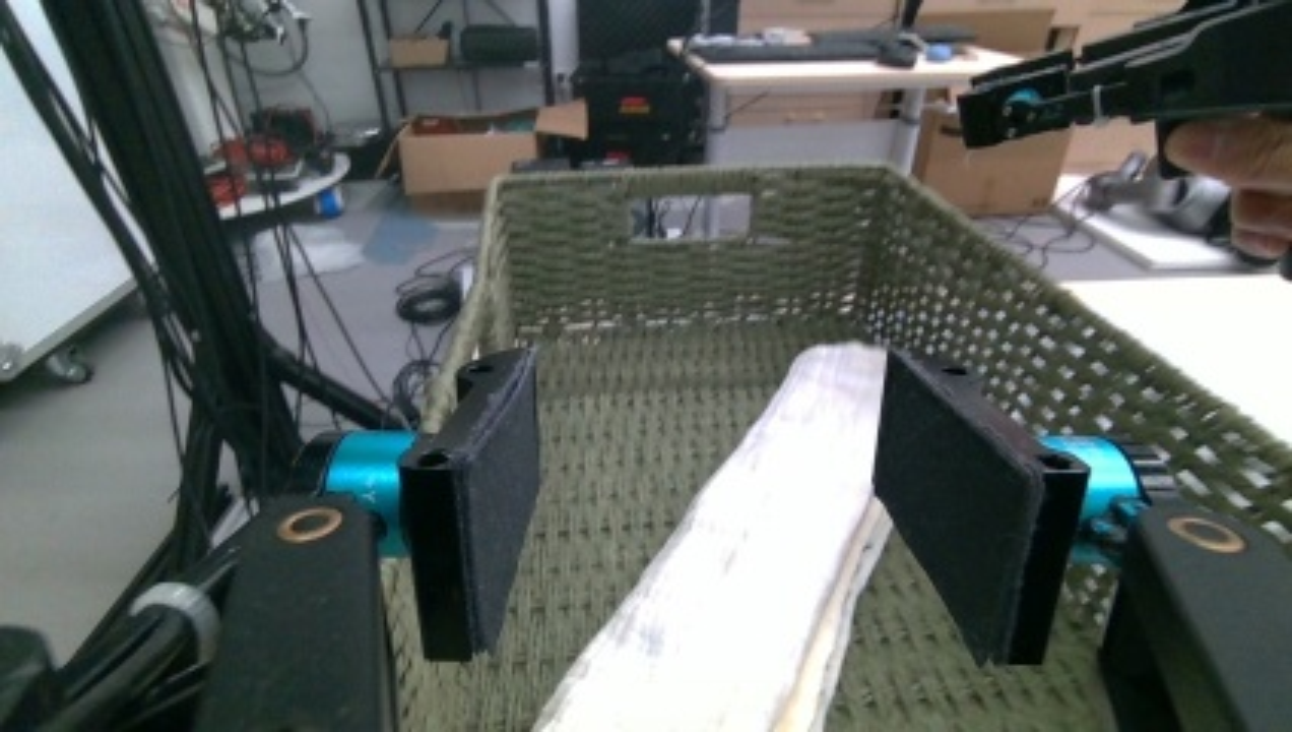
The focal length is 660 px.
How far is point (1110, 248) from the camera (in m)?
2.16
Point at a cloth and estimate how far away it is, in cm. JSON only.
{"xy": [711, 657], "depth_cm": 23.4}
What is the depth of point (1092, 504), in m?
0.07
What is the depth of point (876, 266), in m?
0.45
